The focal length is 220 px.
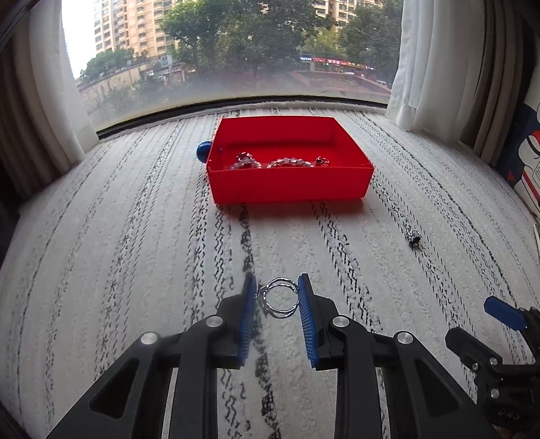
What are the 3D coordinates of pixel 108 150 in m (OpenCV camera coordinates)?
(-0.426, -0.185, 0.436)

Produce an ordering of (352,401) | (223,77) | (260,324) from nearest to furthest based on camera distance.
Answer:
(352,401) → (260,324) → (223,77)

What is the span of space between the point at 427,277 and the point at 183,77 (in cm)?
68.2

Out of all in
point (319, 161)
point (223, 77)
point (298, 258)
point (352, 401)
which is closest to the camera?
point (352, 401)

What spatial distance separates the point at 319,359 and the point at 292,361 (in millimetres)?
104

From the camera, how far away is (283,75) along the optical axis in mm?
514

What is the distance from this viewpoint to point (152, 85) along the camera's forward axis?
46.5 cm

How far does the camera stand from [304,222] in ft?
0.82

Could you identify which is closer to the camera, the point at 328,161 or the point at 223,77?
the point at 328,161

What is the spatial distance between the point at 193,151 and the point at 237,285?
0.951 ft

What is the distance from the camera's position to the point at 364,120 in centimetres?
51.6

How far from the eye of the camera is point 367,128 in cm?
47.6

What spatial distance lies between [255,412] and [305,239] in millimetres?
179

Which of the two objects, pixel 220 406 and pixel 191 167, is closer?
pixel 220 406

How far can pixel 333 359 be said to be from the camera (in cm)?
6.4

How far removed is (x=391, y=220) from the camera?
9.98 inches

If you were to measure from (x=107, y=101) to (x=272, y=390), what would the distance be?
2.536ft

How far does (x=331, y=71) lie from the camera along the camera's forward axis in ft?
1.68

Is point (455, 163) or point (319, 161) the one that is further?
point (455, 163)

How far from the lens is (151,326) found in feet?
0.53

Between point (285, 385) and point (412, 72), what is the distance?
0.69 metres

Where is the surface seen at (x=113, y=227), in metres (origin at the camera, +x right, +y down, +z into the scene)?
(-0.221, 0.009, 0.248)

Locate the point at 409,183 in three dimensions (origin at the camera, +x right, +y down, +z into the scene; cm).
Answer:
(23.8, -6.3, 31.2)
